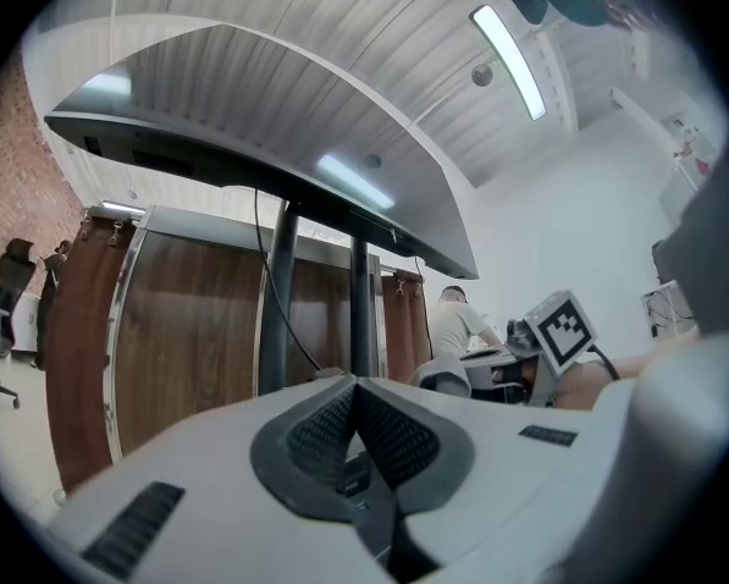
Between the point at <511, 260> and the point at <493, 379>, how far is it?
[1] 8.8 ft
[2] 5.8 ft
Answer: [1]
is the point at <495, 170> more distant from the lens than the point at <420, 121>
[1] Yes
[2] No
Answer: [1]
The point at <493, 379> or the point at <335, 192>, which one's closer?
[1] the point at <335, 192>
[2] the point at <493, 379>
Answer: [2]
